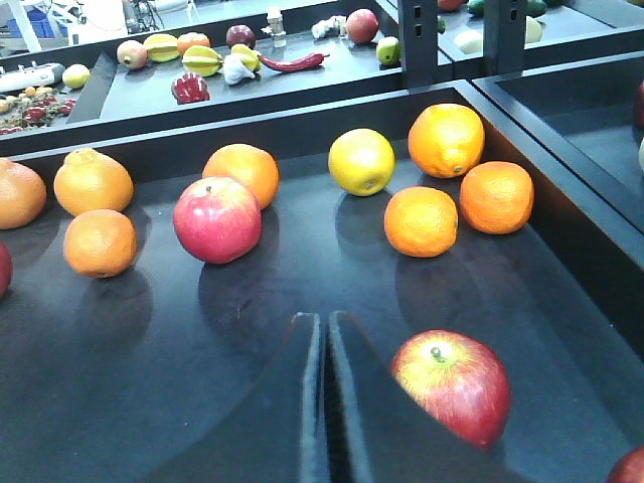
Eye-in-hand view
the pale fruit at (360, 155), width My estimate is 8.5 cm.
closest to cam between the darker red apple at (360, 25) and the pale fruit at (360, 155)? The pale fruit is nearer the lens.
